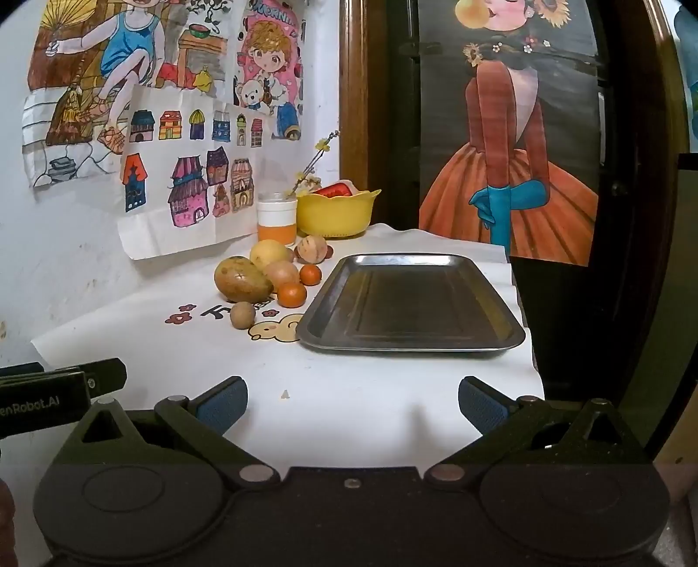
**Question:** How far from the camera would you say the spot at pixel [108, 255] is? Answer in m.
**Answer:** About 0.346 m

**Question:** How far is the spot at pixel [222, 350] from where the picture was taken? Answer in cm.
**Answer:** About 27.3 cm

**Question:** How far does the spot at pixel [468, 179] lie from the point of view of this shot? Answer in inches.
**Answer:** About 36.0 in

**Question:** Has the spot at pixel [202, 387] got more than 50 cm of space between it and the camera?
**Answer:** No

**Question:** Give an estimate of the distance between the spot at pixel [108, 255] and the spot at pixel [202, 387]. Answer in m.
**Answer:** About 0.280 m

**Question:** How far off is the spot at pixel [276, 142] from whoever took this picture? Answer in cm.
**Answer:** About 65.5 cm

